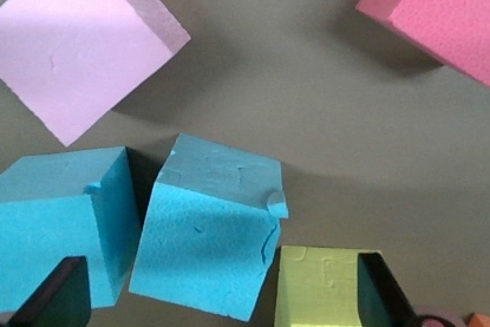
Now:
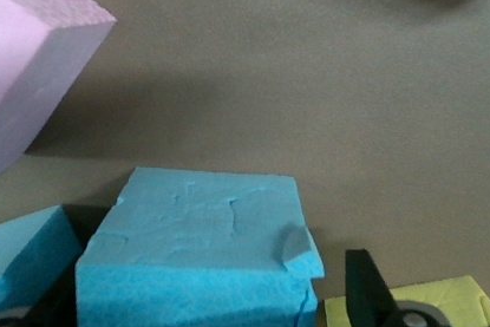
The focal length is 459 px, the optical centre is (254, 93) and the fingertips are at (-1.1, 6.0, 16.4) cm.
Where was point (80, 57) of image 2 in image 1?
[166, 59]
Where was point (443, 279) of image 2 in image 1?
[362, 248]
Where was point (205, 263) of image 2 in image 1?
[223, 197]
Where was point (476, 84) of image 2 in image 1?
[409, 127]
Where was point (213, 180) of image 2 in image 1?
[229, 152]
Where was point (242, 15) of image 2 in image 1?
[269, 52]
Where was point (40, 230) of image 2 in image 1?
[116, 160]
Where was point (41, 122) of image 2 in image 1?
[128, 93]
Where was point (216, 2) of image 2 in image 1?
[255, 40]
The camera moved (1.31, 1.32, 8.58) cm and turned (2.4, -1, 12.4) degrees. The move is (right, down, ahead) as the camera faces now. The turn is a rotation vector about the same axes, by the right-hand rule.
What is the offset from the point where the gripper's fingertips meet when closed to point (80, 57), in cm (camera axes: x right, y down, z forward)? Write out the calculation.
In image 1: (166, 59)
Lens distortion: small
With the camera's turn undone = (166, 59) rotated by (-2.4, 1, -12.4) degrees = (171, 97)
Parallax in x = 171 - 80 = 91 px
Pixels from centre = 171 - 254 = -83 px
Depth = (focal length * move right - pixels from centre * move ahead) / parallax = (459 * 1.31 - (-83) * 8.58) / 91 = (601.29 - (-712.14)) / 91 = 1313.43 / 91 = 14.4 cm
Right of the camera = (x - centre x) * depth / focal length = (80 - 254) * 14.4 / 459 = -5.5 cm
Down from the camera = (y - centre y) * depth / focal length = (57 - 93) * 14.4 / 459 = -1.1 cm
Offset = (right, down, depth) - fingertips = (-5.5, -1.1, 14.4) - (-1.1, 6.0, 16.4) = (-4.4, -7.1, -2.0) cm
Between the fingers? no
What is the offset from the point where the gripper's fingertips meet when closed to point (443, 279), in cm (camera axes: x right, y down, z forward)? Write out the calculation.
In image 1: (362, 248)
Lens distortion: small
With the camera's turn undone = (362, 248) rotated by (-2.4, 1, -12.4) degrees = (406, 242)
Parallax in x = 406 - 443 = -37 px
Pixels from centre = 406 - 254 = 152 px
Depth = (focal length * move right - pixels from centre * move ahead) / parallax = (459 * 1.31 - 152 * 8.58) / (-37) = (601.29 - 1304.16) / (-37) = -702.87 / (-37) = 19.0 cm
Right of the camera = (x - centre x) * depth / focal length = (443 - 254) * 19.0 / 459 = 7.8 cm
Down from the camera = (y - centre y) * depth / focal length = (279 - 93) * 19.0 / 459 = 7.7 cm
Offset = (right, down, depth) - fingertips = (7.8, 7.7, 19.0) - (-1.1, 6.0, 16.4) = (8.9, 1.7, 2.6) cm
Between the fingers? no
